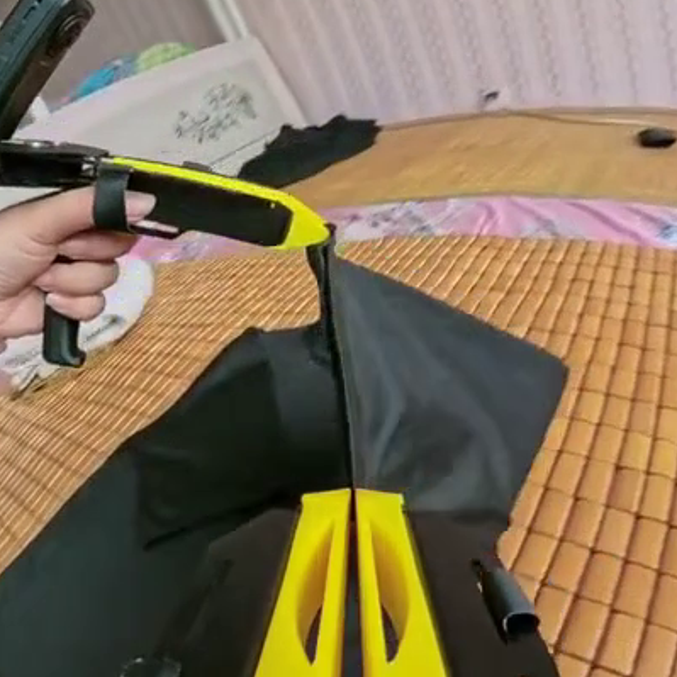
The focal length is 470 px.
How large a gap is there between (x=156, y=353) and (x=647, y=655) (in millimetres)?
666

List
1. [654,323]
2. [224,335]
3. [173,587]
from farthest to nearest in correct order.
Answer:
[224,335] > [654,323] > [173,587]

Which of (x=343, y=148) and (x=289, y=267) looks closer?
(x=289, y=267)

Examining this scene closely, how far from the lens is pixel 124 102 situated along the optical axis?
1316mm

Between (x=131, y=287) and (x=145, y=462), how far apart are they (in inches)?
18.23

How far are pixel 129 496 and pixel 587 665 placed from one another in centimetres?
40.8

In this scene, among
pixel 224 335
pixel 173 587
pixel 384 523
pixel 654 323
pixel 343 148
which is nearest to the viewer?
pixel 384 523

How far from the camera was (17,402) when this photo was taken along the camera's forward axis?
775mm

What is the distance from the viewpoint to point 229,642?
0.213 feet

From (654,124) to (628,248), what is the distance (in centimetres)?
73.3

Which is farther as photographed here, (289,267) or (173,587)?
(289,267)

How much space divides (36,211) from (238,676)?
246mm

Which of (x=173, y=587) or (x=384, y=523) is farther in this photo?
(x=173, y=587)

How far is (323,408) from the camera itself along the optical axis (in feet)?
1.43

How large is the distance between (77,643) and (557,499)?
1.251 ft

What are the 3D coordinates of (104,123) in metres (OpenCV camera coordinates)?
(-0.657, -0.663, 1.271)

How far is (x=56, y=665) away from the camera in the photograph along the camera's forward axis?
27.8 centimetres

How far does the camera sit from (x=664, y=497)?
0.25 meters

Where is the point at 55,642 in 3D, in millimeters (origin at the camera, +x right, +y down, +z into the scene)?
(-244, 232, 297)

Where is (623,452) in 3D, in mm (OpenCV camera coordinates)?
(199, 67, 290)

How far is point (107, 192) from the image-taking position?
0.22 metres

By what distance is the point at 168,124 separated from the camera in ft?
4.66

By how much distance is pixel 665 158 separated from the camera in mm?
757
